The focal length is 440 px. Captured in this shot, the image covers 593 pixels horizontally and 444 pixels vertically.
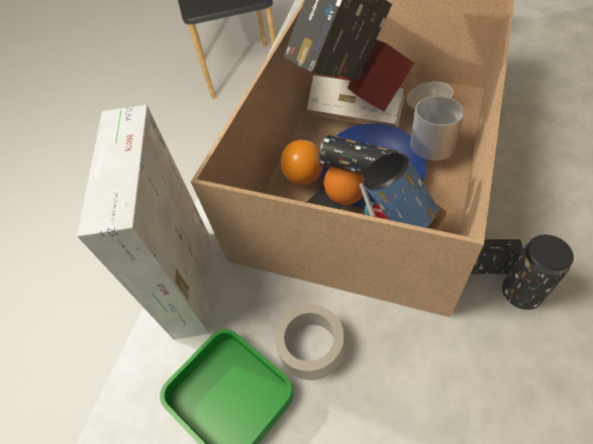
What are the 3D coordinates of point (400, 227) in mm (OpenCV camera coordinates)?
(132, 7, 548)

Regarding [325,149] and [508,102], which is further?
[508,102]

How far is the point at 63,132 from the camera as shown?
2.427 meters

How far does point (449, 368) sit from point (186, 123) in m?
2.047

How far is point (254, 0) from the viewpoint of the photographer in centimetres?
214.7

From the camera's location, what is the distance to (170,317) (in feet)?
2.165

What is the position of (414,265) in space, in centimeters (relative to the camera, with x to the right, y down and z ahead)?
(16.7, 6.2, 60.8)

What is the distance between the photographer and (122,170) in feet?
1.747

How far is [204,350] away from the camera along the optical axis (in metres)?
0.684

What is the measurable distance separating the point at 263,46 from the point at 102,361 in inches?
78.06

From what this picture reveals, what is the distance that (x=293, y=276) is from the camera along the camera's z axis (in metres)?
0.766

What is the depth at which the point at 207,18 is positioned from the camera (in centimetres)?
211.5

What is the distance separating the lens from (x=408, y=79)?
105.2 centimetres

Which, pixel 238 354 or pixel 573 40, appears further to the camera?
pixel 573 40

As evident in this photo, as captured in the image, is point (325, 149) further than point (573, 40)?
No

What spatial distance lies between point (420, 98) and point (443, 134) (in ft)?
0.750

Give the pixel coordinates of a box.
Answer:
[497,255]

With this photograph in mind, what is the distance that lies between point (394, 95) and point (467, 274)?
44.4cm
